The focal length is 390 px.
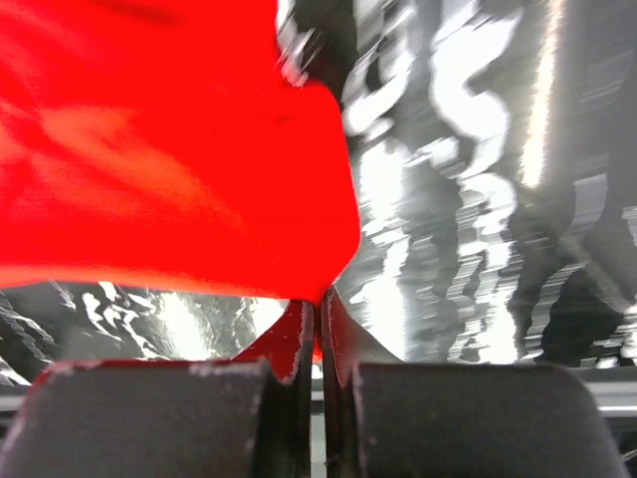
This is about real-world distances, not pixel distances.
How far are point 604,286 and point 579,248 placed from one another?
3.4 centimetres

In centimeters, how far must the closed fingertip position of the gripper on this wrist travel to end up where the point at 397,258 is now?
7.5

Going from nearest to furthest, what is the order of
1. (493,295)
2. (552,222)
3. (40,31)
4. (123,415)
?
(123,415) < (40,31) < (552,222) < (493,295)

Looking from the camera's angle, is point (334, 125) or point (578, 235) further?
point (578, 235)

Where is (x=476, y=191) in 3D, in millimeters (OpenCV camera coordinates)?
(74, -25, 186)

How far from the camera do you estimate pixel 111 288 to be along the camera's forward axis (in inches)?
9.13

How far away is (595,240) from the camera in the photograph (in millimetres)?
198

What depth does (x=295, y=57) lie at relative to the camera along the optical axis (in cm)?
15.7

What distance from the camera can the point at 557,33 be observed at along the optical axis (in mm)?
148

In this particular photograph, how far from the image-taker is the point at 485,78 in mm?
158

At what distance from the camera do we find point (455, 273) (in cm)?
21.3

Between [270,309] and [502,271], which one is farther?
[270,309]

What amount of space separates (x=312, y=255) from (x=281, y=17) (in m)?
0.09

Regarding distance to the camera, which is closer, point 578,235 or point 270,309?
point 578,235

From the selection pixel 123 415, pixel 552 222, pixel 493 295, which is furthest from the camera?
pixel 493 295

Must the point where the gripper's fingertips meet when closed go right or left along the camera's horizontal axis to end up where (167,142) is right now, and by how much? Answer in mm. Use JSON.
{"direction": "left", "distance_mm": 65}

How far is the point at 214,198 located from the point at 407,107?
9.1 centimetres

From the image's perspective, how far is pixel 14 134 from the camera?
174mm

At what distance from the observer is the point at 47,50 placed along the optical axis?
15.7cm

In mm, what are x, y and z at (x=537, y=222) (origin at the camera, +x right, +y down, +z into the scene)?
(108, -10, 194)

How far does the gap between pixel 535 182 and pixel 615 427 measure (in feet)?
0.70

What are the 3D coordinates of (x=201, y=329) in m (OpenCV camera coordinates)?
(-0.077, 0.055, 0.248)

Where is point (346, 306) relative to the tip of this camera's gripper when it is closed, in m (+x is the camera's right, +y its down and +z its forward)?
(0.016, 0.018, 0.082)

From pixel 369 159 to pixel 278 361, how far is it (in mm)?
123

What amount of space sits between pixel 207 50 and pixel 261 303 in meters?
0.14

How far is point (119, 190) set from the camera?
173 millimetres

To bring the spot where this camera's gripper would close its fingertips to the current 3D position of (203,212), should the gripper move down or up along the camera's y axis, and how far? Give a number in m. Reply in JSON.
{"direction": "up", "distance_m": 0.033}
